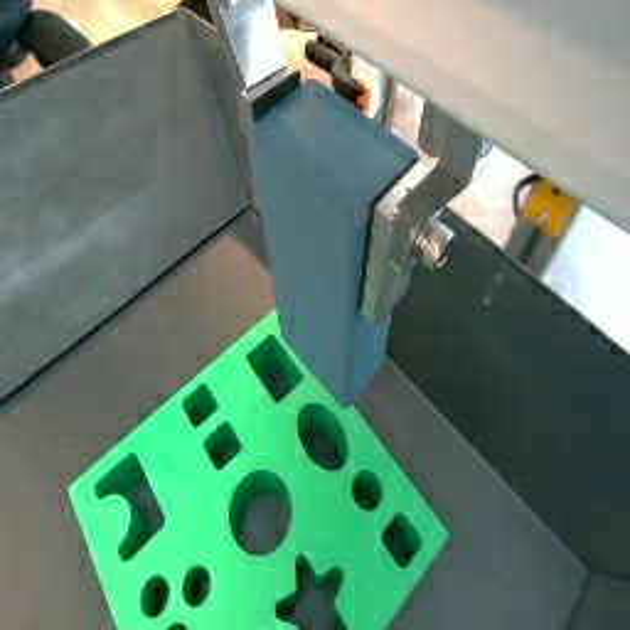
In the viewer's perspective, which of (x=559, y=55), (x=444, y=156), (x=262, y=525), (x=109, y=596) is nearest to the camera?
(x=559, y=55)

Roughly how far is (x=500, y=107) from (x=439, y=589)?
0.356 m

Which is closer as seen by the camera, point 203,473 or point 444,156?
point 444,156

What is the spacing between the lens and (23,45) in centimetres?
73.0

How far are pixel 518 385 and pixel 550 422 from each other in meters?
0.034

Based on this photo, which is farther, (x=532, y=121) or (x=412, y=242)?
(x=412, y=242)

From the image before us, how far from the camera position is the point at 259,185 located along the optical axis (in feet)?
0.463

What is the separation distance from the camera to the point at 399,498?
0.327 m

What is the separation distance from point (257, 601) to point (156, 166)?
0.397 metres

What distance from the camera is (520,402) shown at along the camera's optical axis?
34.7cm

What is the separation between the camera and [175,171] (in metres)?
0.501

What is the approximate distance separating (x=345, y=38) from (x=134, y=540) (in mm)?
342

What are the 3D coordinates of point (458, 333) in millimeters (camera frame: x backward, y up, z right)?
(-371, -14, 146)

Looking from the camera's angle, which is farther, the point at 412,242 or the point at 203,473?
the point at 203,473

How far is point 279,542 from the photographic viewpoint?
1.166 ft

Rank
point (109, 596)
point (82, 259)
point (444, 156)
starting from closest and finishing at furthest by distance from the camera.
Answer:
1. point (444, 156)
2. point (109, 596)
3. point (82, 259)

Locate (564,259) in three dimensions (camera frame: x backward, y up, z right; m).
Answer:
(-0.366, 0.040, 0.247)

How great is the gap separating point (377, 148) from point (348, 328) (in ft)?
0.171

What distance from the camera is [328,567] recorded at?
30.2cm

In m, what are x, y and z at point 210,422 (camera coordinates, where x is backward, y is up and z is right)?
(-0.355, -0.074, -0.090)

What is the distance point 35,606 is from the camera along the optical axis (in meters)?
0.332

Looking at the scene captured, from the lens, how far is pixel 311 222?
0.420 feet

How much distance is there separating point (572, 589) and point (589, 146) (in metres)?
0.398
